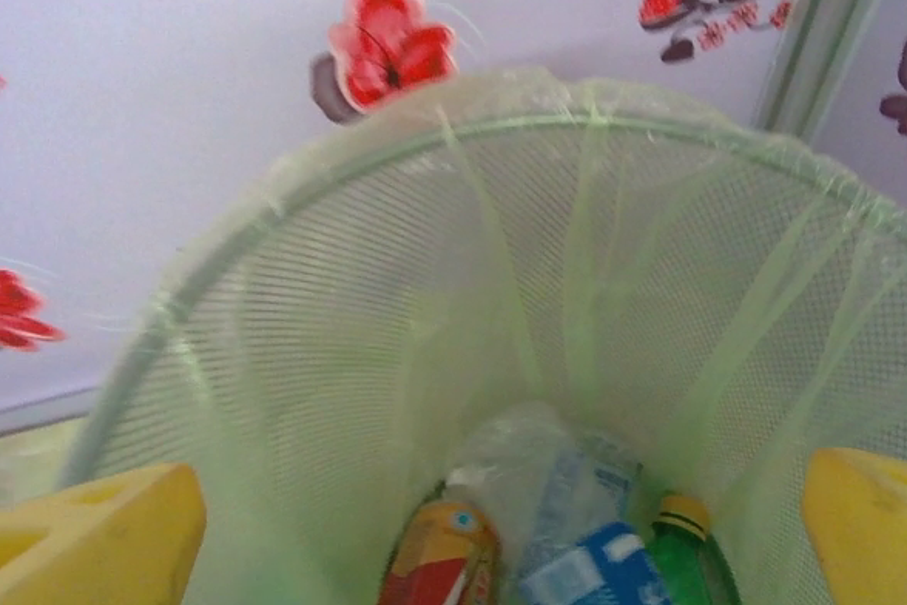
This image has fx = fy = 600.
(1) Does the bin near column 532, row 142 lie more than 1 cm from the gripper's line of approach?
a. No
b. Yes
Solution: b
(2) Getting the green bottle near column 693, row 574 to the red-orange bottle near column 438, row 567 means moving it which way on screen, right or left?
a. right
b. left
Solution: b
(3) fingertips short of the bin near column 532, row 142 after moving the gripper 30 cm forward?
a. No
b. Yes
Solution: a
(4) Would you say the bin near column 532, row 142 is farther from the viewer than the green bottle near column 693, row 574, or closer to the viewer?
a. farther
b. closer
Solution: b
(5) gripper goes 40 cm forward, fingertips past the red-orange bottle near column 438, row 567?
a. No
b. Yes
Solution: b
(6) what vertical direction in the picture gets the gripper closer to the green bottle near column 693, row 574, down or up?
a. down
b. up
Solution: a
